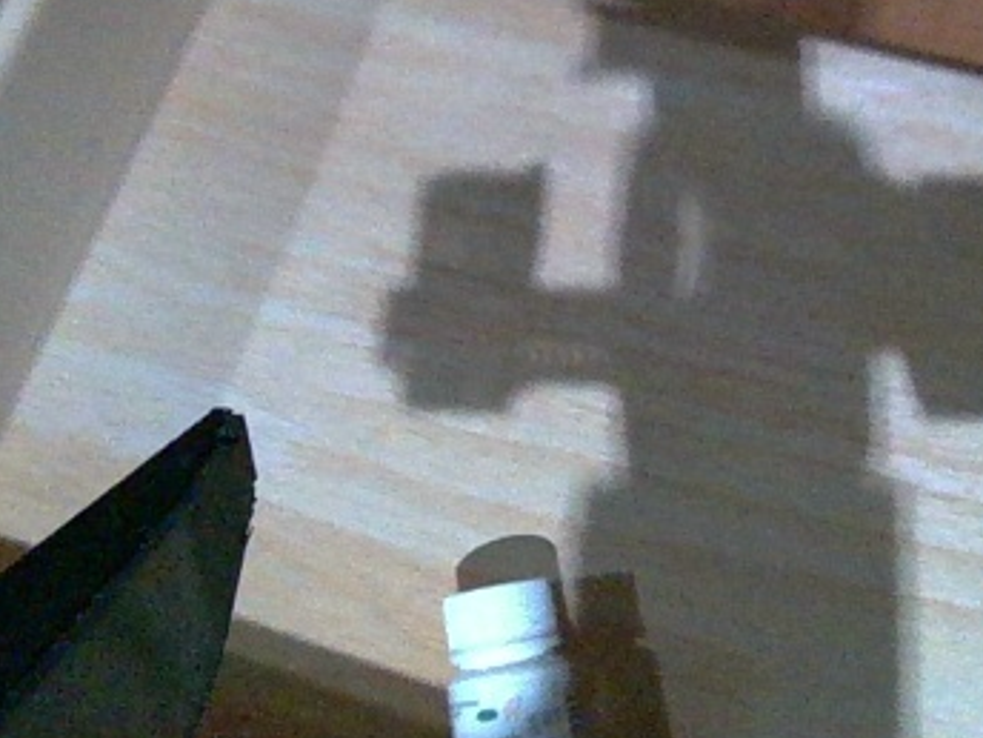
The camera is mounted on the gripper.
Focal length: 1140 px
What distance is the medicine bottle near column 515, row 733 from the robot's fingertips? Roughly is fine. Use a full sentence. The straight-line distance between the gripper tips and the medicine bottle near column 515, row 733 is 19 centimeters.
